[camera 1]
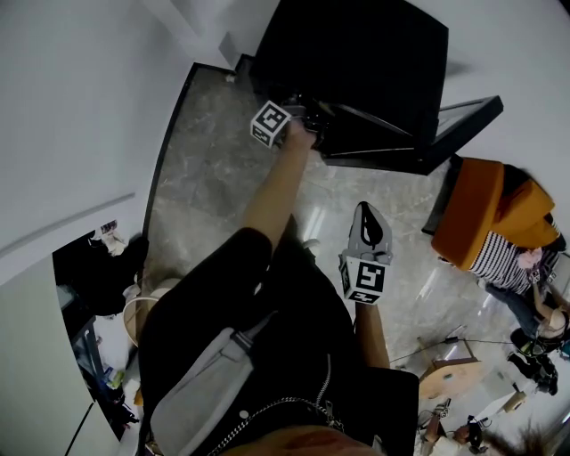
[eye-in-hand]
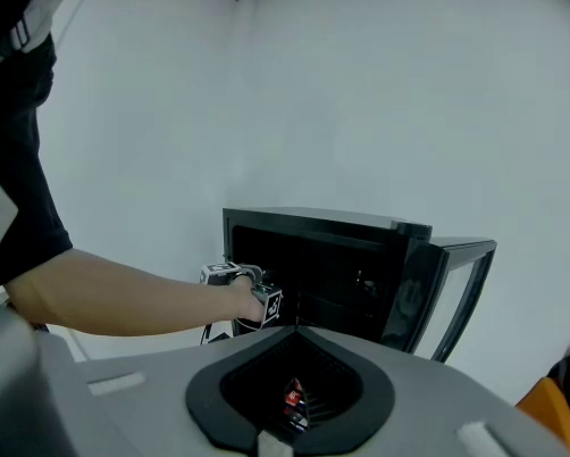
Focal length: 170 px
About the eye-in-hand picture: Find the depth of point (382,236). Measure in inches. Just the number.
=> 8.3
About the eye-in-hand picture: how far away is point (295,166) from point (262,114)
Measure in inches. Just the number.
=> 13.2
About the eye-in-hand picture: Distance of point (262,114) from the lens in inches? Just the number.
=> 30.3
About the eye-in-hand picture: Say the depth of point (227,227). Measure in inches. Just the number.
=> 14.8
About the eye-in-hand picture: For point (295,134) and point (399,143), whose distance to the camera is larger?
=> point (295,134)
